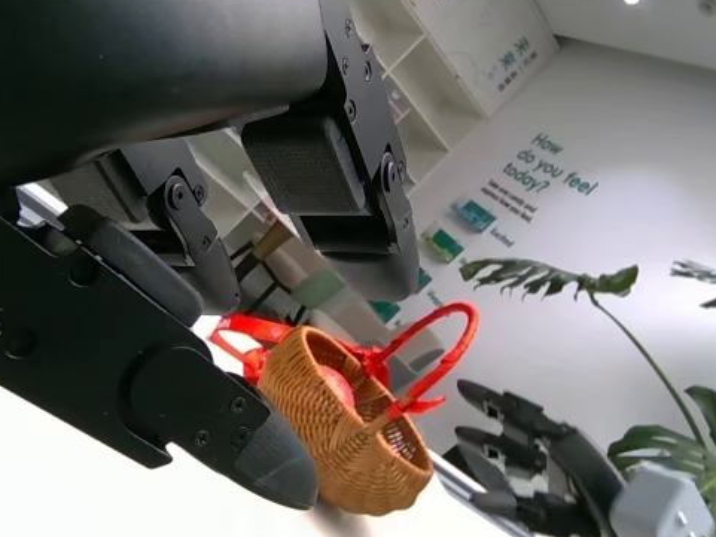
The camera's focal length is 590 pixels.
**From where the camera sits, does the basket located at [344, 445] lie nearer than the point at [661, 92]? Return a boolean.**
True

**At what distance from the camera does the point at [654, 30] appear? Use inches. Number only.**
129.2

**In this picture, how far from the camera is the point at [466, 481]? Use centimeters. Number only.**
103.3

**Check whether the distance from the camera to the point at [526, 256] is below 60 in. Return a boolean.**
False

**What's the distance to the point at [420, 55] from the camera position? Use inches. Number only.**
156.6

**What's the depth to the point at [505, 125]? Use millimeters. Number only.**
4005

